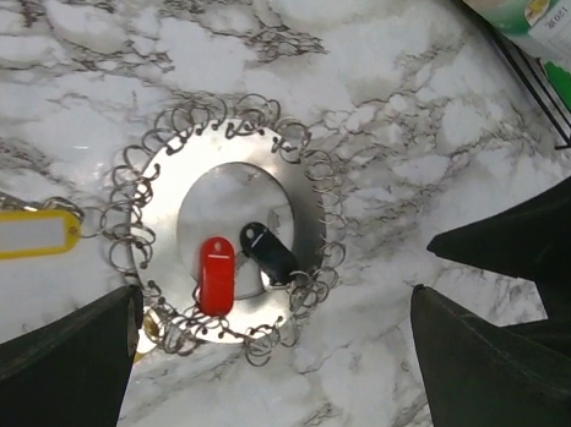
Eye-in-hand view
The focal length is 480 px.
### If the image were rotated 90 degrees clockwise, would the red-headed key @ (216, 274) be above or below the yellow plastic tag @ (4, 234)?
Below

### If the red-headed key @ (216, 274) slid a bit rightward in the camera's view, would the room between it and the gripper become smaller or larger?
Smaller

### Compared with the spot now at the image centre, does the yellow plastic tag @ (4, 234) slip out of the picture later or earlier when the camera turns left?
Later

